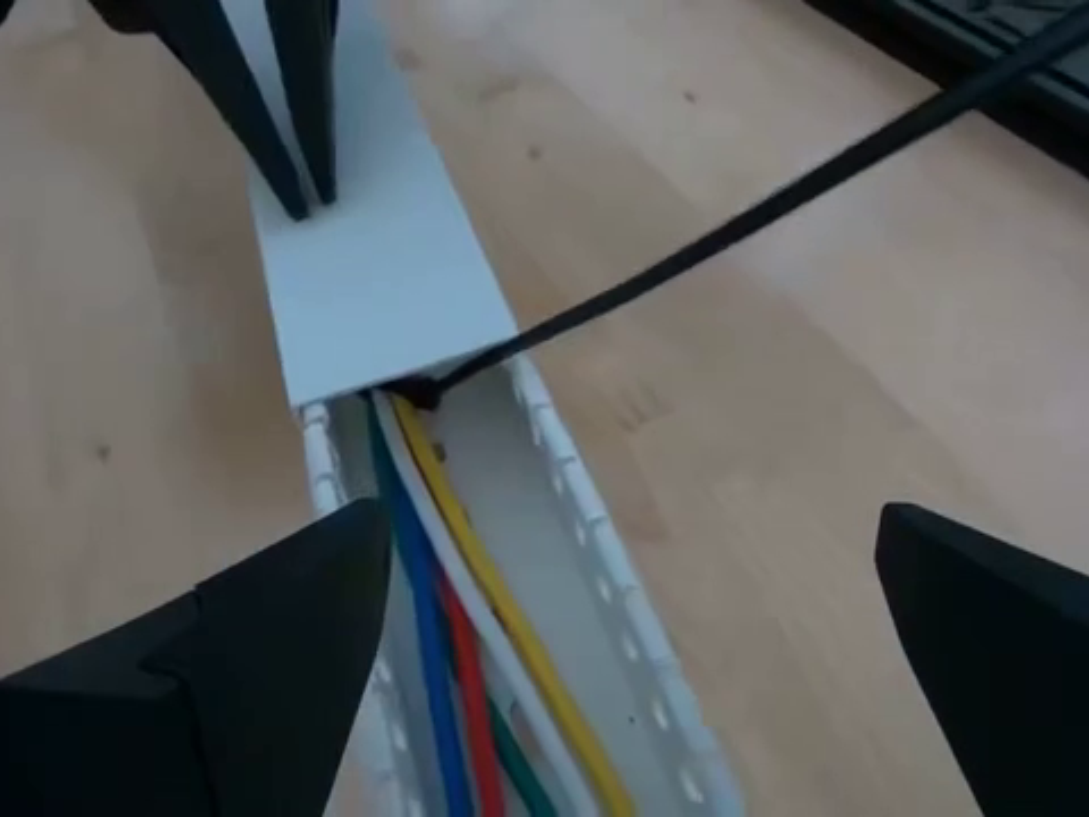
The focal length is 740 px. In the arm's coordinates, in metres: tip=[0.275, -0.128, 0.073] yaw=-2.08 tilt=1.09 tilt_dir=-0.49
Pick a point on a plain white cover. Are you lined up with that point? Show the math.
Plain white cover: at (380, 275)
Where the gripper would land if it went straight down: (621, 702)
Offset right in the picture ≈ -0.057 m
Offset up in the picture ≈ 0.091 m
Picture right, in the arm's axes = (cos(yaw), sin(yaw)) = (cos(-2.08), sin(-2.08)) = (-0.487, -0.873)
Picture up, in the arm's axes = (-sin(yaw), cos(yaw)) = (0.873, -0.487)
Move = offset right × picture right + offset up × picture up = -0.057 × (-0.487, -0.873) + 0.091 × (0.873, -0.487) = (0.107, 0.005) m
Target = tip + move = (0.275, -0.128) + (0.107, 0.005) = (0.382, -0.123) m
Length of the move = √(0.107² + 0.005²) = 0.107 m
Lined up (within 0.02 m)? 0.107 ≥ 0.02, so no
